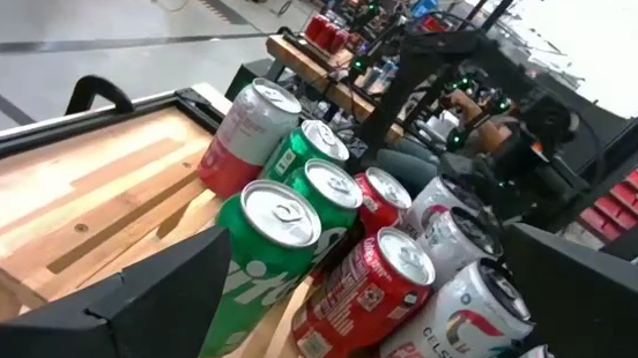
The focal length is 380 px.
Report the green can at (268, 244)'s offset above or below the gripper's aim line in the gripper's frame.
In the gripper's frame, the vertical correction needed to align with the green can at (268, 244) is 5.1 cm down.
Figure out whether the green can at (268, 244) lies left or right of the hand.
Horizontally, the green can at (268, 244) is offset from the gripper to the left.
